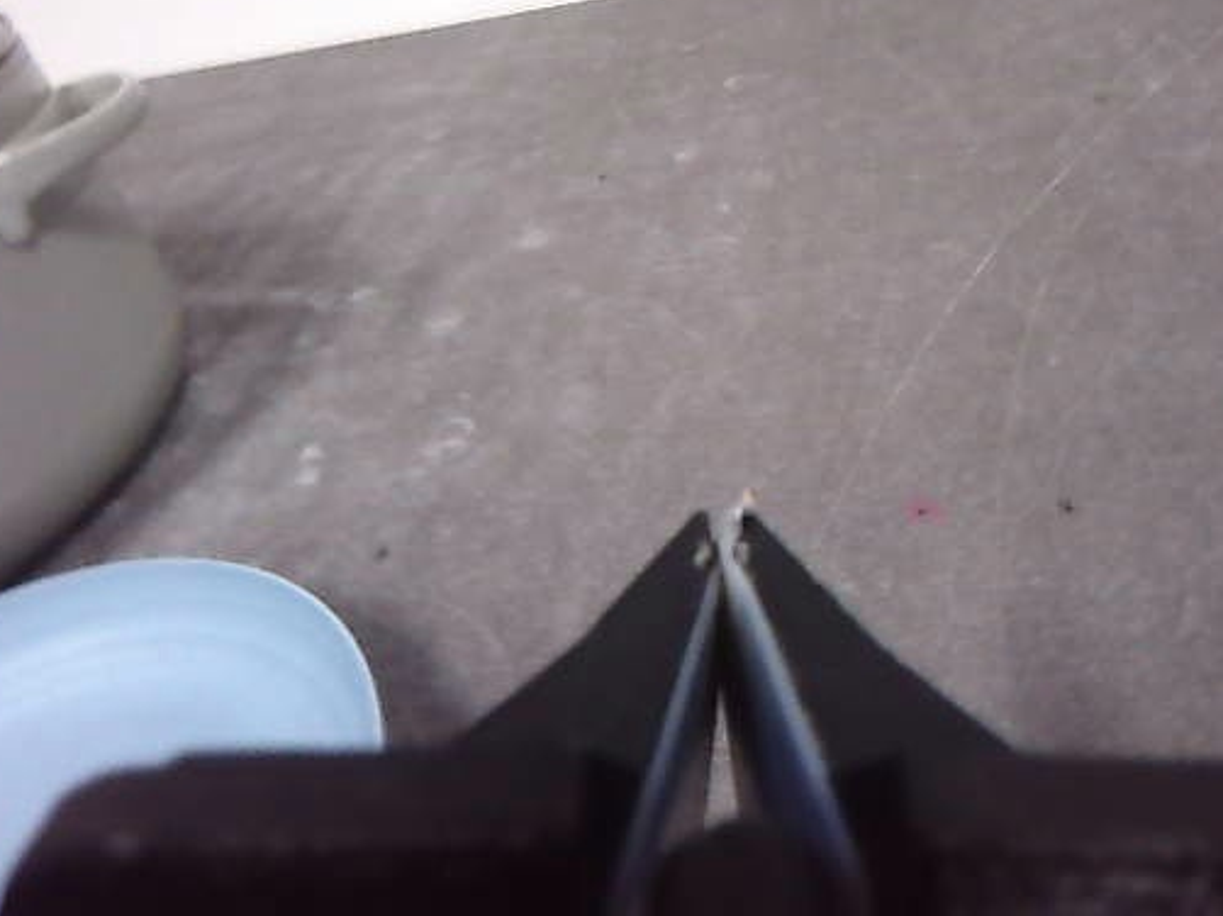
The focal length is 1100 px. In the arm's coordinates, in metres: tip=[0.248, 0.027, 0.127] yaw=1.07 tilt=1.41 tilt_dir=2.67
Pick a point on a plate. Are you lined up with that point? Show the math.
Plate: at (123, 724)
Where the gripper would land if lowered vertically: below the image
Gap right in the image ≈ -0.175 m
Gap up in the image ≈ 0.089 m
Image right, in the arm's axes = (cos(yaw), sin(yaw)) = (cos(1.07), sin(1.07)) = (0.480, 0.877)
Image up, in the arm's axes = (-sin(yaw), cos(yaw)) = (-0.877, 0.480)
Move = gap right × image right + gap up × image up = -0.175 × (0.480, 0.877) + 0.089 × (-0.877, 0.480) = (-0.162, -0.111) m
Target = tip + move = (0.248, 0.027) + (-0.162, -0.111) = (0.086, -0.084) m
Length of the move = √((-0.162)² + (-0.111)²) = 0.196 m
Lined up (within 0.02 m)? 0.196 ≥ 0.02, so no
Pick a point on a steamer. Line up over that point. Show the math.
Steamer: at (23, 359)
Where the gripper would land if lowered vertically: below the image
Gap right in the image ≈ -0.216 m
Gap up in the image ≈ 0.171 m
Image right, in the arm's axes = (cos(yaw), sin(yaw)) = (cos(1.07), sin(1.07)) = (0.480, 0.877)
Image up, in the arm's axes = (-sin(yaw), cos(yaw)) = (-0.877, 0.480)
Move = gap right × image right + gap up × image up = -0.216 × (0.480, 0.877) + 0.171 × (-0.877, 0.480) = (-0.254, -0.107) m
Target = tip + move = (0.248, 0.027) + (-0.254, -0.107) = (-0.006, -0.080) m
Length of the move = √((-0.254)² + (-0.107)²) = 0.276 m
Lined up before the move (within 0.02 m)? 0.276 ≥ 0.02, so no
